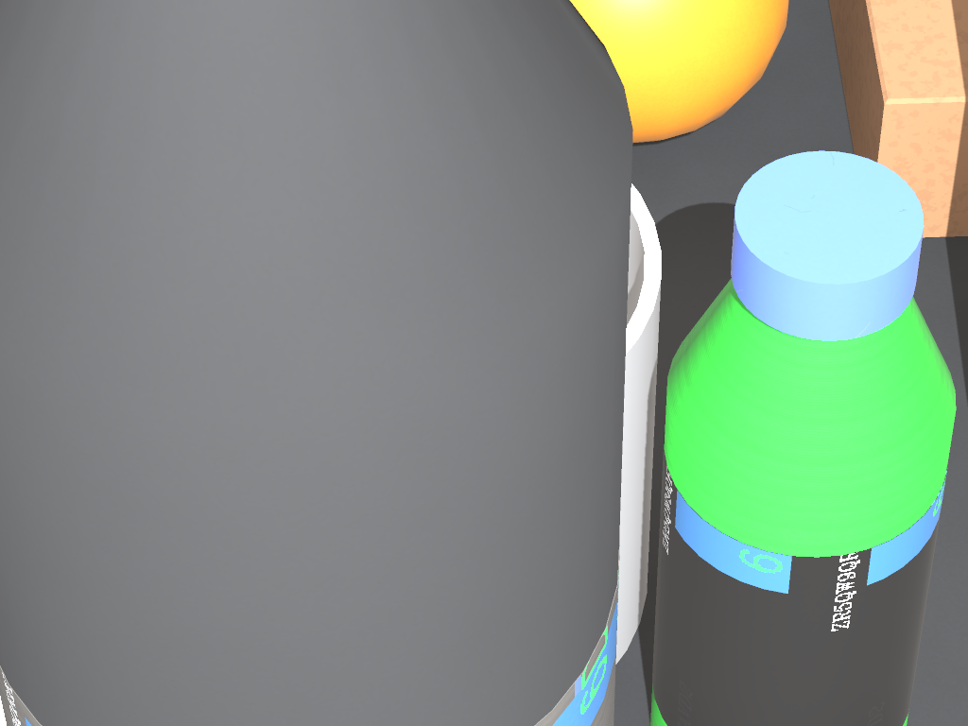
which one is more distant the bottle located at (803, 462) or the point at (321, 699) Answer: That would be the bottle located at (803, 462).
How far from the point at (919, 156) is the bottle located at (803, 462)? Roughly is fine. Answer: Around 18 cm.
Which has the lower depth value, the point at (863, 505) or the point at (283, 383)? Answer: The point at (283, 383), I think.
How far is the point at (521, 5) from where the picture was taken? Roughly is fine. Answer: I'd estimate 34 cm.
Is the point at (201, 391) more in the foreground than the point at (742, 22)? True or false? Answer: True.
